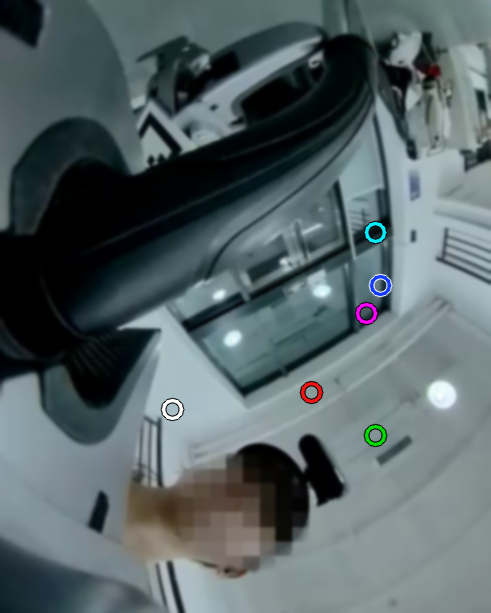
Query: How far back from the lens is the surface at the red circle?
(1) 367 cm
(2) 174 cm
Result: 1
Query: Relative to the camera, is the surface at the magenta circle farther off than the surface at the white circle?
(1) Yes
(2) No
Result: 1
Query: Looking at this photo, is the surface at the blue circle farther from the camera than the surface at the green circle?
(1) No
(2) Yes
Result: 2
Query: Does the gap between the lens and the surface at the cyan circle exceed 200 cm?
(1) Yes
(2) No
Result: 1
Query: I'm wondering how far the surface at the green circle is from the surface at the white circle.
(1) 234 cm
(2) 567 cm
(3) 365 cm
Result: 3
